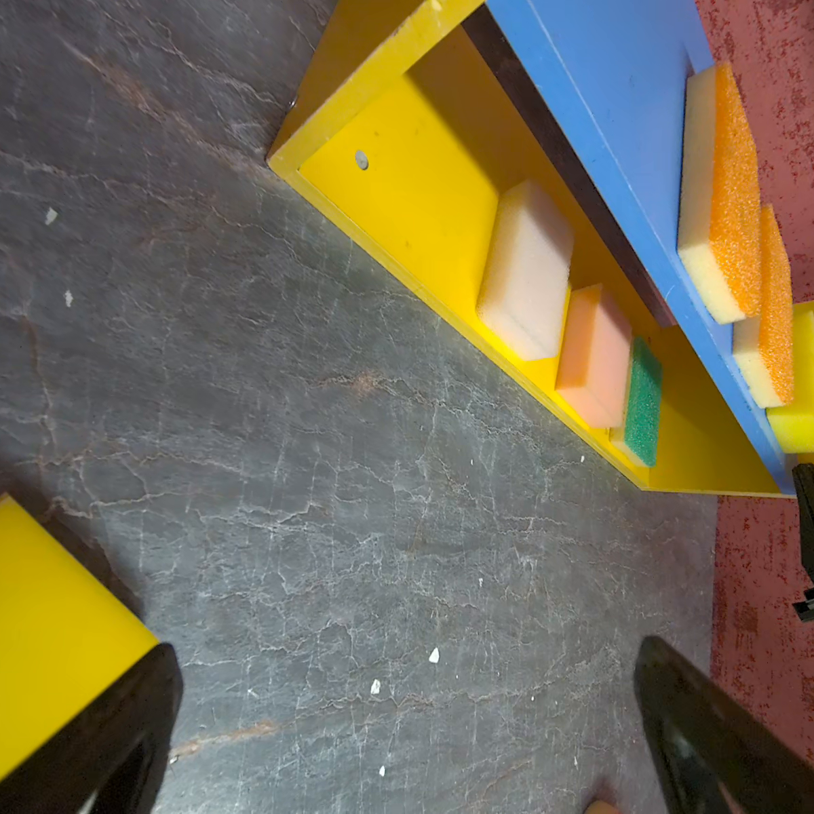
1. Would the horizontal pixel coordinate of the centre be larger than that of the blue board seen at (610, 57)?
no
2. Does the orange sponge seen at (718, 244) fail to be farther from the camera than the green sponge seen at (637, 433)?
yes
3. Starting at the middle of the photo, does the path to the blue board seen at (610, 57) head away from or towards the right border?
towards
